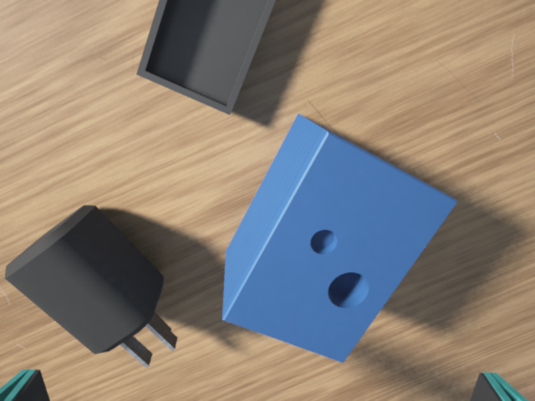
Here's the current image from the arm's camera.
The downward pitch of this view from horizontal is 70°.
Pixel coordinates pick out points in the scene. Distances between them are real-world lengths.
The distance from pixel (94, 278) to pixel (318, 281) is 7cm.
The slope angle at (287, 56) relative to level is 0°.
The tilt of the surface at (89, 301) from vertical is 89°.
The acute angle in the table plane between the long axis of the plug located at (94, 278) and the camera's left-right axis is 55°.
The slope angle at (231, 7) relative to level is 0°.
